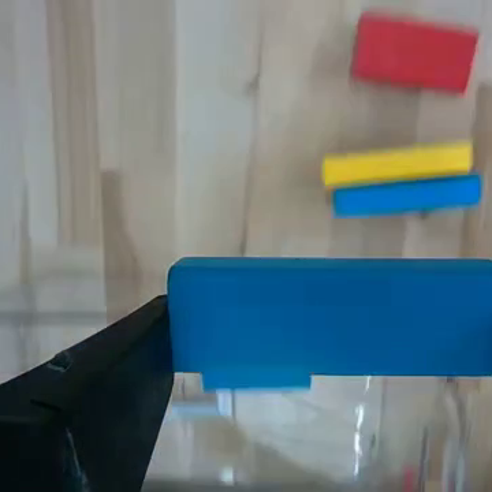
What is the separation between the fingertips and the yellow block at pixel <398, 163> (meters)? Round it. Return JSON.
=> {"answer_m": 0.14}
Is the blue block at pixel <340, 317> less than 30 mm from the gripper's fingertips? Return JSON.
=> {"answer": true}
